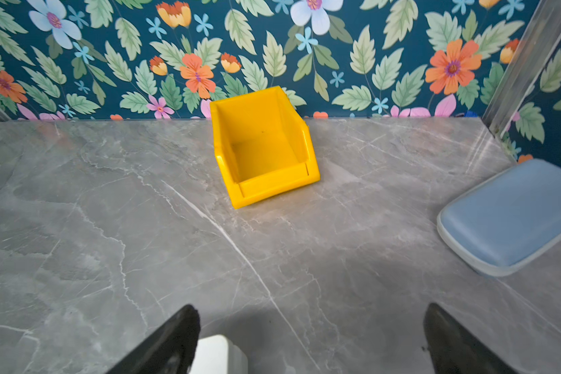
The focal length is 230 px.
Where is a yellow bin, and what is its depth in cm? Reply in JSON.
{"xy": [264, 148], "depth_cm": 39.7}
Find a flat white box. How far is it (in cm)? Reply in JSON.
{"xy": [215, 361], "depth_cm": 15.5}
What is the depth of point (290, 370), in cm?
19.3
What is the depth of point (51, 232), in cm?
31.9
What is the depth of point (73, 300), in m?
0.25
